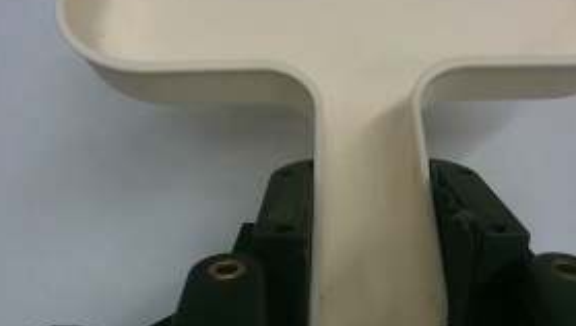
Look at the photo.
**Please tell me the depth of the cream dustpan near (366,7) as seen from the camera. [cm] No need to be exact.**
15 centimeters

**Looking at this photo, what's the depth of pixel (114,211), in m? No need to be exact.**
0.20 meters

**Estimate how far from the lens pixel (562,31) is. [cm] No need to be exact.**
12 centimeters

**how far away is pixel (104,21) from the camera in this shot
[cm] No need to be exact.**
15 centimeters

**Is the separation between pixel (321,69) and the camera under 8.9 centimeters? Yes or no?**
no

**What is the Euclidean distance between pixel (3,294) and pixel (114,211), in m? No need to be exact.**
0.05 meters

